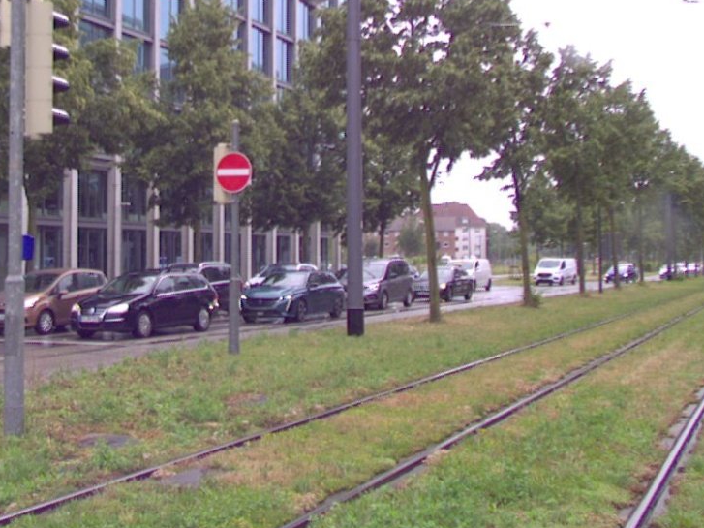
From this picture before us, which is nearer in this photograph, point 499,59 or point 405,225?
point 499,59

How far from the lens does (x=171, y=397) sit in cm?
1077

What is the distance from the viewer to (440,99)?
70.3ft

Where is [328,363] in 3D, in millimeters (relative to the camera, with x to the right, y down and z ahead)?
(-386, 1497, 15151)

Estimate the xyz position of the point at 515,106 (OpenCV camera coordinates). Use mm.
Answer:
(5014, -4863, 31674)

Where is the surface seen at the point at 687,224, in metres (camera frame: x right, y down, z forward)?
(24.48, -2.99, 77.81)

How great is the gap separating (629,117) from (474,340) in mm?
24034

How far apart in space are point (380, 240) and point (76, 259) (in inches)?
720

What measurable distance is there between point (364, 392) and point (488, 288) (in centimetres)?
4923

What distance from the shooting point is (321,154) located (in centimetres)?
4723

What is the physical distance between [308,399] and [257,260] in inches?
2325

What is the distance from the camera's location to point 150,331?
68.1 feet

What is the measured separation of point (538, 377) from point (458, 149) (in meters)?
10.9

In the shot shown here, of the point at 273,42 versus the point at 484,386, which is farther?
the point at 273,42

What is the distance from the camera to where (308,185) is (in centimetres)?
4592

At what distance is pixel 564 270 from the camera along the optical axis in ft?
249

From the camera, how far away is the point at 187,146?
39076 mm

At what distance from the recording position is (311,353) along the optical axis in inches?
647

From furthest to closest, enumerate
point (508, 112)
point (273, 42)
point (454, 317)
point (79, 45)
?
point (273, 42) > point (508, 112) > point (454, 317) > point (79, 45)

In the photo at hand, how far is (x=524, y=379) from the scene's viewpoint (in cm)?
1377

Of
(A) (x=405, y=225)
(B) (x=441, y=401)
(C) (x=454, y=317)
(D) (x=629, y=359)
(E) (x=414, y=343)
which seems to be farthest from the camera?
(A) (x=405, y=225)

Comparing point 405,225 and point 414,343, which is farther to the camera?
point 405,225

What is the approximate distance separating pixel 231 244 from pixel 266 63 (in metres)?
12.7
